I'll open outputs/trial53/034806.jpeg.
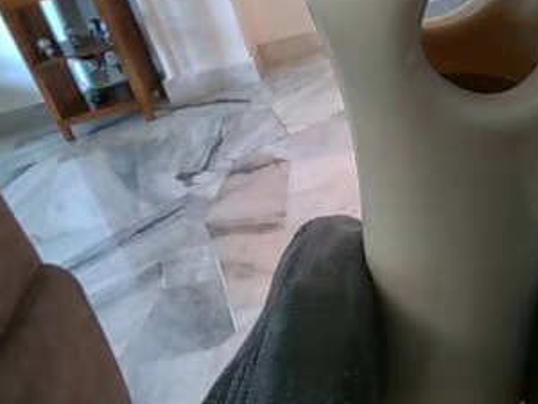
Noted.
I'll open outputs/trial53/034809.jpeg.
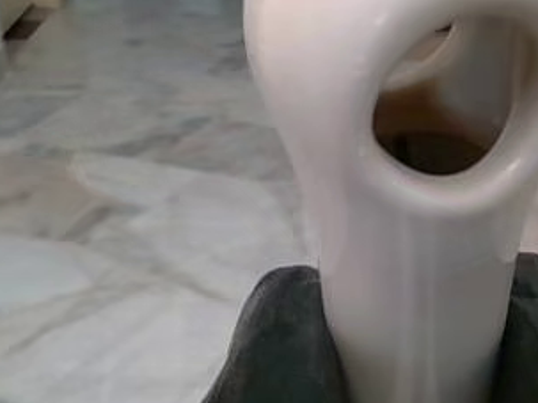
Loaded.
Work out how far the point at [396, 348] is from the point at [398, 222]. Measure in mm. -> about 16 mm
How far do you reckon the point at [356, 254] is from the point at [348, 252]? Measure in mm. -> about 1 mm
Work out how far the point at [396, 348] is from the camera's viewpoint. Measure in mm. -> about 74 mm
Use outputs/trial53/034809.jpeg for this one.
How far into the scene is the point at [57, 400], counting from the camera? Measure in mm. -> about 1103 mm
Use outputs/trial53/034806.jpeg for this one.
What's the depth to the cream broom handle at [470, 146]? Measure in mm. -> about 64 mm
